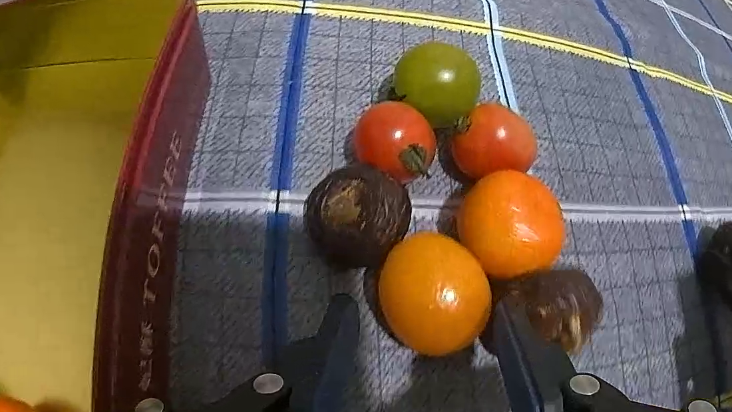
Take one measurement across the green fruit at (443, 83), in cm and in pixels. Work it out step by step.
True size: about 3.4 cm
Opposite edges: (406, 52), (472, 108)
Size in pixels = sqrt((472 - 406)^2 + (108 - 52)^2) = 87 px
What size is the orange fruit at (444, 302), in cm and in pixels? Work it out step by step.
True size: about 3.7 cm
Opposite edges: (385, 263), (483, 328)
Size in pixels = sqrt((483 - 385)^2 + (328 - 263)^2) = 118 px
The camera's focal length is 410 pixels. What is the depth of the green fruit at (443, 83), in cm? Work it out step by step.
Depth = focal length * true size / size in pixels = 410 * 3.4 / 87 = 16.0 cm
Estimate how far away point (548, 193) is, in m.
0.14
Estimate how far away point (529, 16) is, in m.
0.23
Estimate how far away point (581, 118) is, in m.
0.21
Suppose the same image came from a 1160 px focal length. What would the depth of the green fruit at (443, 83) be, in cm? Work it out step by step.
Depth = focal length * true size / size in pixels = 1160 * 3.4 / 87 = 45.3 cm
